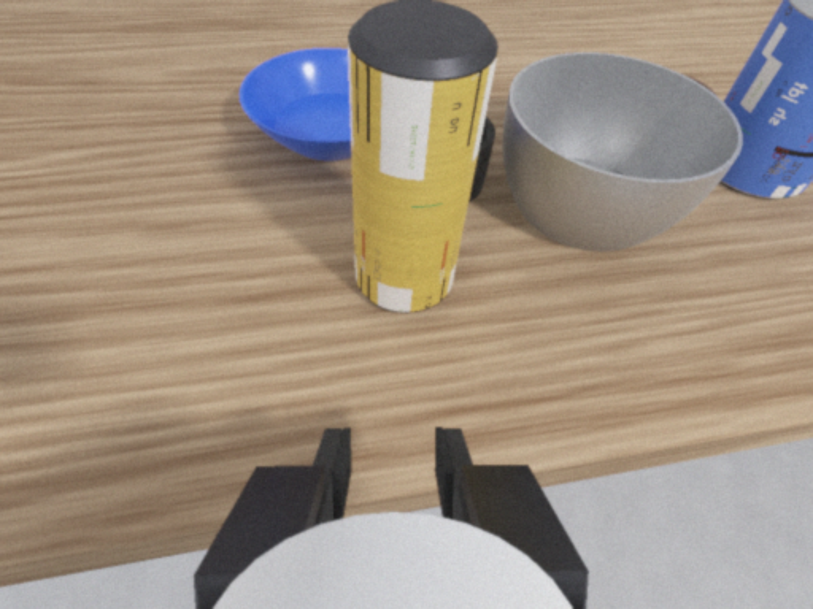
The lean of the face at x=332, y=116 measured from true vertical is 90 deg.
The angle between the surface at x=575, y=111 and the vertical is 16 deg.
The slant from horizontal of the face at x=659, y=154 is 70 deg.
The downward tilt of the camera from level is 52 deg.
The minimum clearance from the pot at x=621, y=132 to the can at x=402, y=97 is 4.7 cm.
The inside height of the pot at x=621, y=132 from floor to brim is 6.4 cm.
